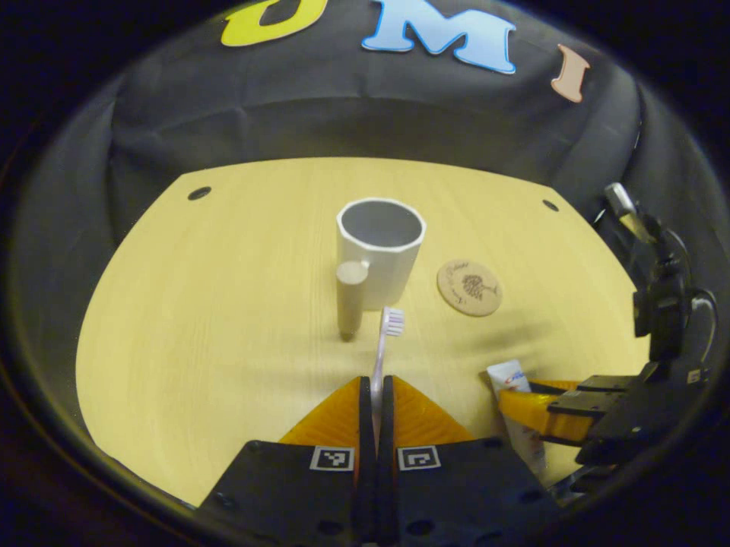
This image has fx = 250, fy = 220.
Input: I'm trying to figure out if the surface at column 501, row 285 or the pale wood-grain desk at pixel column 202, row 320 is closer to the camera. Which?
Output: the pale wood-grain desk at pixel column 202, row 320
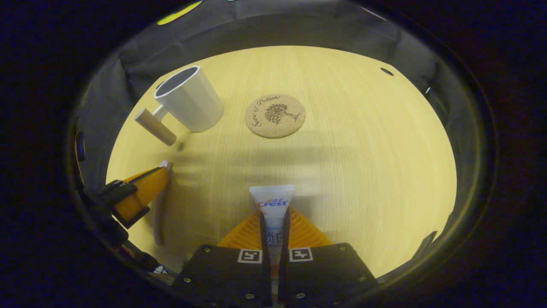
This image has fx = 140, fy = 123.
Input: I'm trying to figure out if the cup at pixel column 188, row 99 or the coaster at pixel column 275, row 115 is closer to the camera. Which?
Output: the cup
